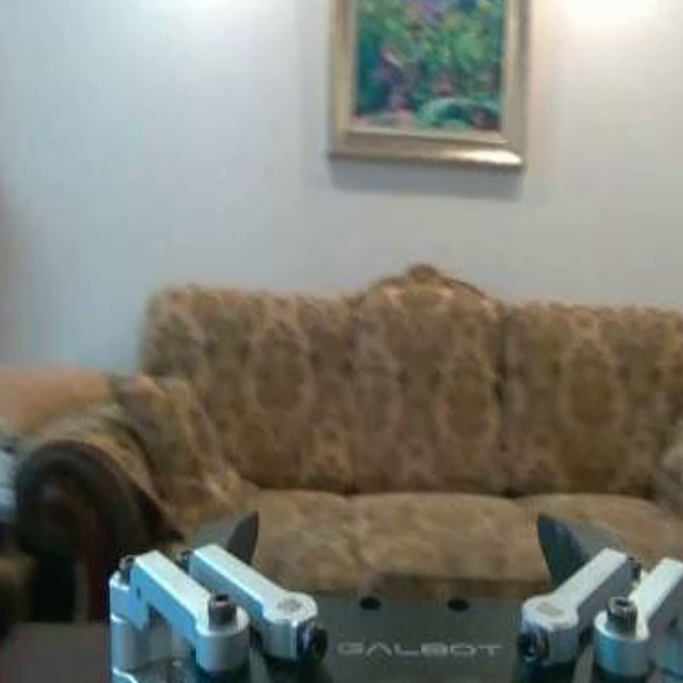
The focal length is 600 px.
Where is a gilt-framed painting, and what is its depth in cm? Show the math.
Pixel: (431, 50)
Endpoints: (332, 46), (528, 52)
Apparent span = sqrt((528 - 332)**2 + (52 - 46)**2) = 196 px
Actual span ~ 78.4 cm
Depth = focal length * actual span / apparent span = 600 * 78.4 / 196 = 240.0 cm
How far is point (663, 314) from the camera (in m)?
2.187
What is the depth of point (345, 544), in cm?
158.7
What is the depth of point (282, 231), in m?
2.356
